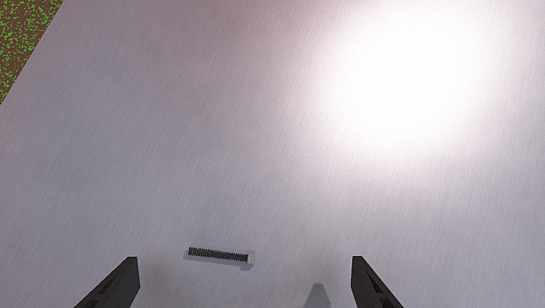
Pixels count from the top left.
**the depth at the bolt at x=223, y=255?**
16.2 centimetres

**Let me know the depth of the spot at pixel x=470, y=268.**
17.3 centimetres

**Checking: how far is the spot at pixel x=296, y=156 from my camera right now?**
18.0 centimetres

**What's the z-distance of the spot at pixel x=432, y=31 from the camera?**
20.1 centimetres

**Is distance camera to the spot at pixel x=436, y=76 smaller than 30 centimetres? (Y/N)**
Y

